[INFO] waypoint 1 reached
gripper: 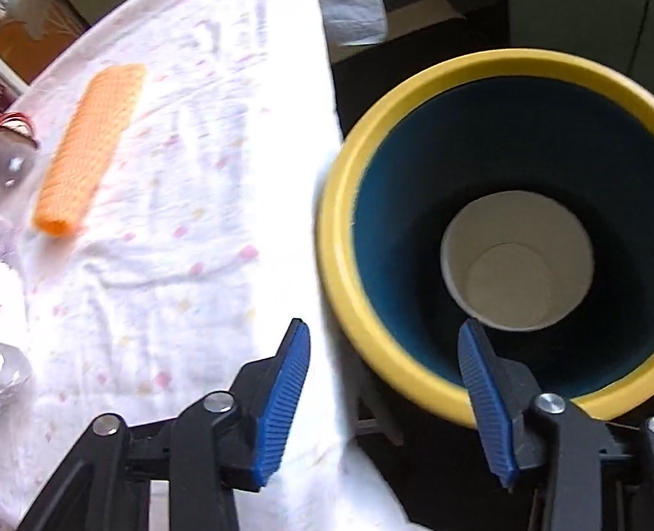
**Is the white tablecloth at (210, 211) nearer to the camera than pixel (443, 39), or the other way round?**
the white tablecloth at (210, 211)

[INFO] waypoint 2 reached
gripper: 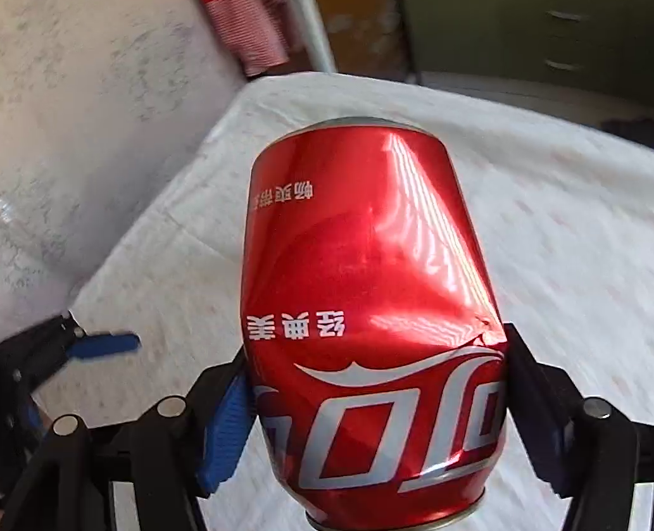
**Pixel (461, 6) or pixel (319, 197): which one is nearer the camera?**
pixel (319, 197)

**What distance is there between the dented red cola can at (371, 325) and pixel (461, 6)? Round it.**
approx. 58 inches

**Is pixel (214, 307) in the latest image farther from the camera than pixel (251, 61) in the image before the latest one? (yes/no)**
yes

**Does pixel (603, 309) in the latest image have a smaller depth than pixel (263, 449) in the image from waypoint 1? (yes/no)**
no

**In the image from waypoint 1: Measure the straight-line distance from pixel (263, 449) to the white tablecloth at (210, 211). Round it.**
approx. 5 inches

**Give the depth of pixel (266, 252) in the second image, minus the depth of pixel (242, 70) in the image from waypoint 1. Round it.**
-4 inches

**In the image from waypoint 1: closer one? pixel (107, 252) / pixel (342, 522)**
pixel (342, 522)

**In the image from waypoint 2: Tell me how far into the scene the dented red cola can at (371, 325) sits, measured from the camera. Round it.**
approx. 3 inches

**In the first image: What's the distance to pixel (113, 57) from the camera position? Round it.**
approx. 12 inches

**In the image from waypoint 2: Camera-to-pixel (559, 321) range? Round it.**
approx. 8 inches

